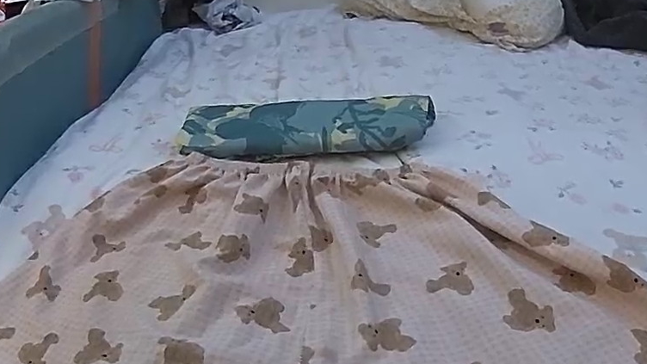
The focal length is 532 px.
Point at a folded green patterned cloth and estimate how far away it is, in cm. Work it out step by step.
Position in the image: (309, 129)
Opposite edges: (177, 136), (433, 122)
Apparent size = √((433 − 177)² + (136 − 122)²) = 256 px
Actual size ≈ 31.2 cm
Distance from the camera = focal length × actual size / apparent size = 532 × 31.2 / 256 = 64.8 cm
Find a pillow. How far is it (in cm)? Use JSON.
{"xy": [459, 0], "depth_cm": 110.4}
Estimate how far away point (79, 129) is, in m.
0.670
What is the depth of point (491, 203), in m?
0.504
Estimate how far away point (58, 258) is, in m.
0.461
